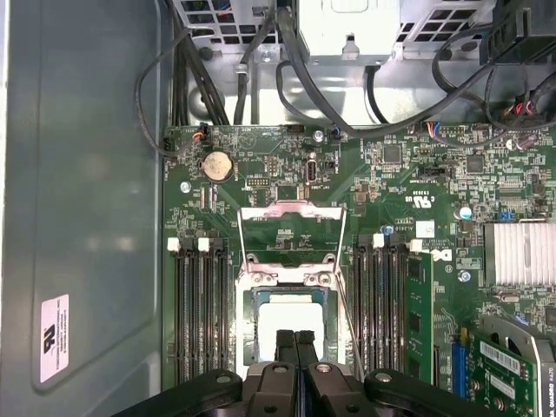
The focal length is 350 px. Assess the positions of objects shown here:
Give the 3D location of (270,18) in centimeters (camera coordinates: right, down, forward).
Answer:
(-0.3, -12.3, 21.7)

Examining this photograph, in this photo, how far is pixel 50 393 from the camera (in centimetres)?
13.2

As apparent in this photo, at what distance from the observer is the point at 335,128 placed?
8.66 inches

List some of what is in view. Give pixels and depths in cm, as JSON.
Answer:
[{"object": "motherboard", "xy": [261, 155], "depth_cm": 24.5}, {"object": "cpu cover", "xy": [291, 211], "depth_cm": 23.8}]

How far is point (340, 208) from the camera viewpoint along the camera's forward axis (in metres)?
0.24

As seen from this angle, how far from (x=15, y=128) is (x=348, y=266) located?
197mm

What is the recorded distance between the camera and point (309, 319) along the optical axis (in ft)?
0.76

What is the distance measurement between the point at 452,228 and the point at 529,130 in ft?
0.29

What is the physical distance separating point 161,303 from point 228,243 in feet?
0.21

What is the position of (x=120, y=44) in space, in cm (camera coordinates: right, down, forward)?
(-8.6, -9.2, 18.8)

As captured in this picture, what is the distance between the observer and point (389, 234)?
22.6 cm

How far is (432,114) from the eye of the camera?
0.23m

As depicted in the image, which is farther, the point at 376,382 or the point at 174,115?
the point at 174,115

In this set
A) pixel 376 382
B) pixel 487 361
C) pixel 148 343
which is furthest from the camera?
pixel 148 343

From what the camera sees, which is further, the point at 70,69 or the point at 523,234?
the point at 523,234

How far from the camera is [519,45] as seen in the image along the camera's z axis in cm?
17.6

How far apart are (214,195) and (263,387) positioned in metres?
0.16

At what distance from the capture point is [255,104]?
261 mm
